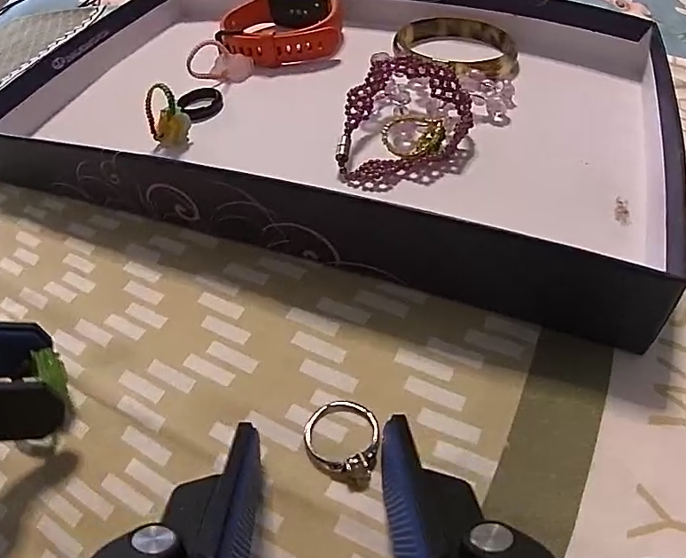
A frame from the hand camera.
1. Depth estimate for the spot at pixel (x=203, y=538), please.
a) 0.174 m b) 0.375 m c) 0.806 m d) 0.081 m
d
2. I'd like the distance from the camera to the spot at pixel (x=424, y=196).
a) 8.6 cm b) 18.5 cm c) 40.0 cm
b
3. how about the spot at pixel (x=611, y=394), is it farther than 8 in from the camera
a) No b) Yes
a
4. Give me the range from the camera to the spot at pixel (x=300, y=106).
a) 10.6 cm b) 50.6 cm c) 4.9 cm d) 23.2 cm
d
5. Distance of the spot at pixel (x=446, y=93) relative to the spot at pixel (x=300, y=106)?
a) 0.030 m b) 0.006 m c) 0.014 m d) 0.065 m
d
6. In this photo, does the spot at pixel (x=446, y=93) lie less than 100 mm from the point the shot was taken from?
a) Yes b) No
b
